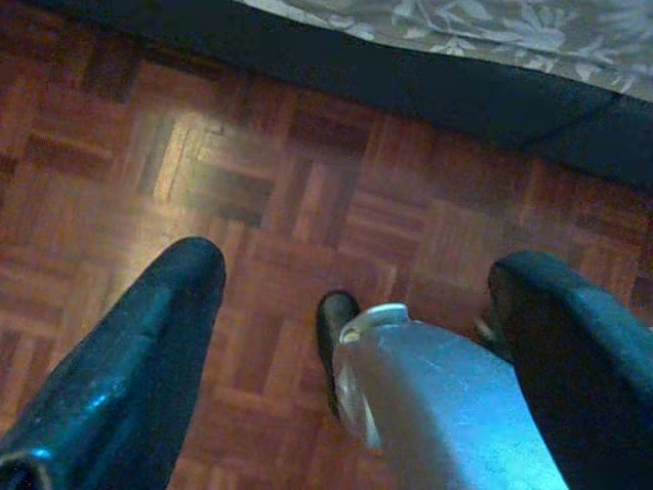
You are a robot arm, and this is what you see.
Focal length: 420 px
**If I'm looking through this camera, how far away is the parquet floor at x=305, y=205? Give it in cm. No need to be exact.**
I'd say 66 centimetres.

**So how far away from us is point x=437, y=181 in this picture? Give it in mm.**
678 millimetres or so.

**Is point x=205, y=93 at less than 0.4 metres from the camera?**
nope

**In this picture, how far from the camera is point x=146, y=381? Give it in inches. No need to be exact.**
Depth: 2 inches.

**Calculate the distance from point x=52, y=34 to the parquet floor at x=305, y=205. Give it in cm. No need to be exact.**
Just about 46 centimetres.

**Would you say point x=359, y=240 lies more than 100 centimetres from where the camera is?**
nope

